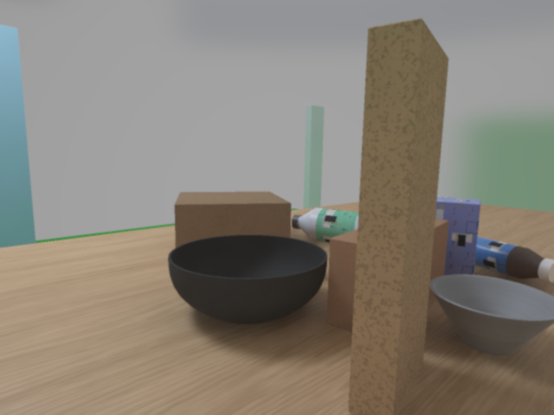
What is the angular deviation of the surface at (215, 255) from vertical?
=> ~17°
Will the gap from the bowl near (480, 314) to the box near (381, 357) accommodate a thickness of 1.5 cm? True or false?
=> true
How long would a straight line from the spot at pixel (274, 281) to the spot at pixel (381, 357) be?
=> ~12.1 cm
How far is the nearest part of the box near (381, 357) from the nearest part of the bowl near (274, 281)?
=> ~7.4 cm
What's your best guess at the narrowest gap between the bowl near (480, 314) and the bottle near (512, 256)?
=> ~16.4 cm
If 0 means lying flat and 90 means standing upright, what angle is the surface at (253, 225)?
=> ~90°
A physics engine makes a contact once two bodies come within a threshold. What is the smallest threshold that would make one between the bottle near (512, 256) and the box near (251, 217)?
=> ~28.2 cm
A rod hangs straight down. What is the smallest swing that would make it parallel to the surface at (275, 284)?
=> ~2°
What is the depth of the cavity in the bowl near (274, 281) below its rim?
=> ~6.1 cm
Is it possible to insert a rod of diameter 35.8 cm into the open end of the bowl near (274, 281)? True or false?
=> false
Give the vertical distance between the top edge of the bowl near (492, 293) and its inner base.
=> ~4.4 cm
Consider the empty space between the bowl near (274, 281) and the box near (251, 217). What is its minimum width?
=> ~13.3 cm
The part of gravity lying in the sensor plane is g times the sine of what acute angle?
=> ~81°
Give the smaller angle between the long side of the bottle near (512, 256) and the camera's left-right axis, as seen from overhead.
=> ~64°
